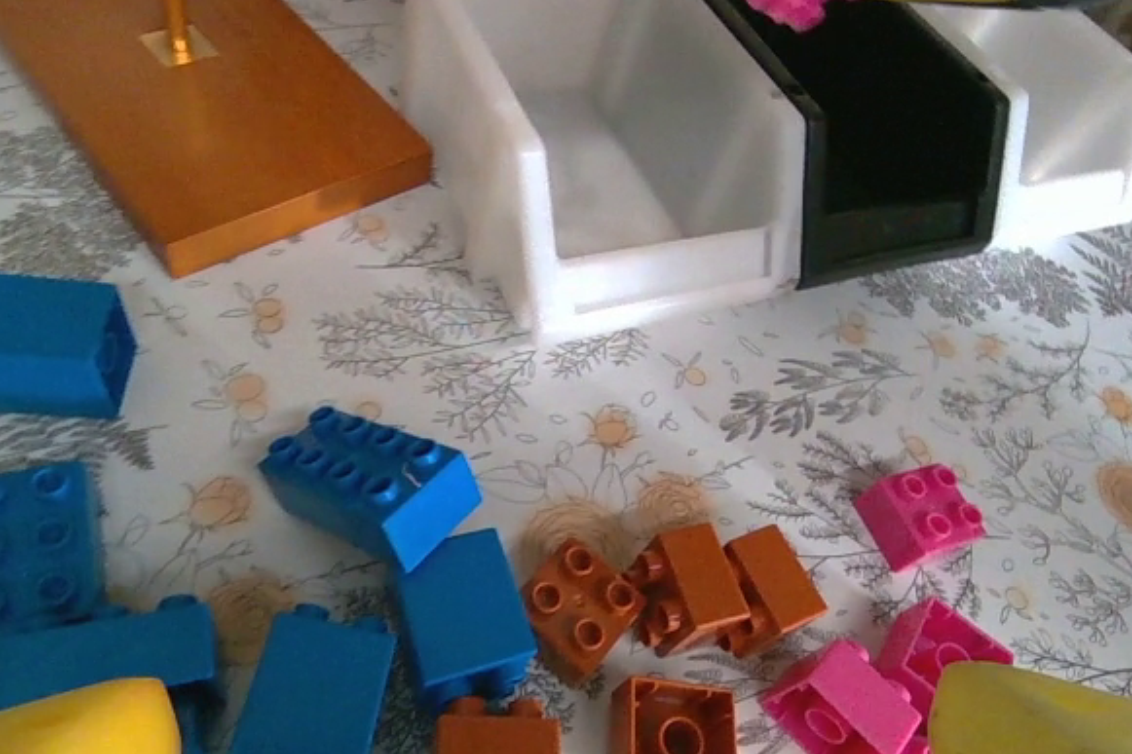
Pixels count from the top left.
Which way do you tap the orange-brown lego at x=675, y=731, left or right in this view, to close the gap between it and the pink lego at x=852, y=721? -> Right.
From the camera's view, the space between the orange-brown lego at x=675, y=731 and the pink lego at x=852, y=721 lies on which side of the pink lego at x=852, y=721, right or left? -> Left.
